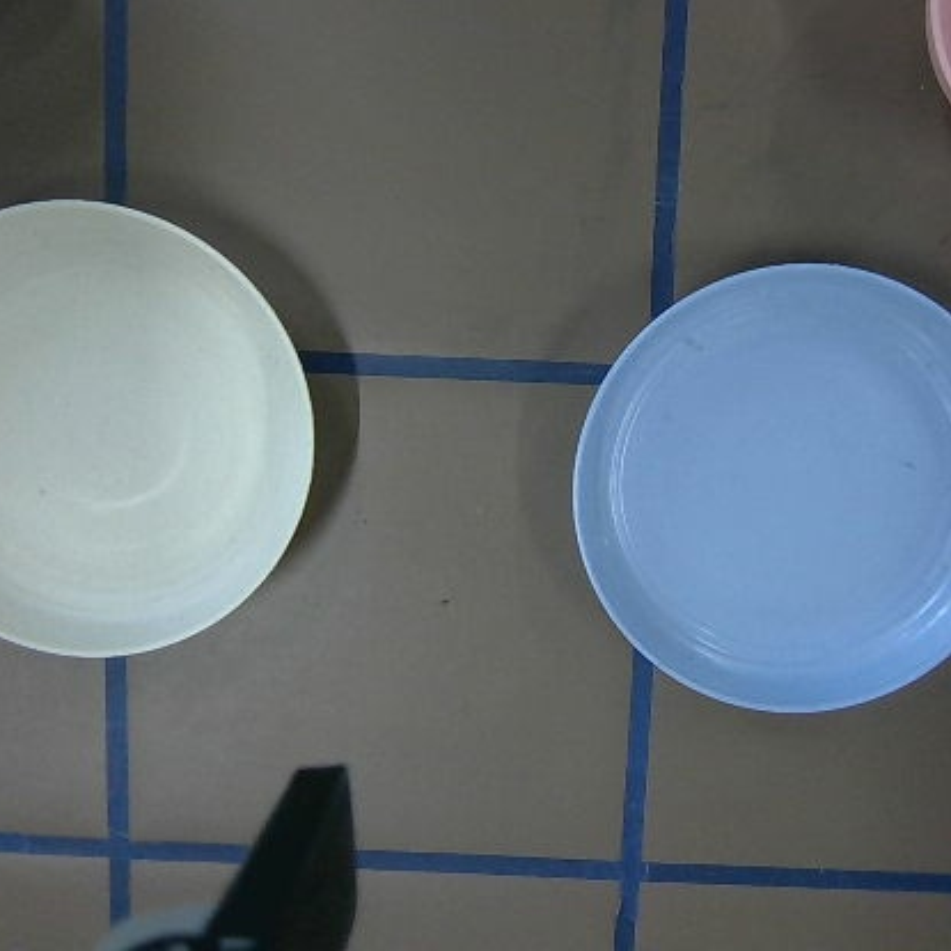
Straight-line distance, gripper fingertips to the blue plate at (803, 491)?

~0.341 m

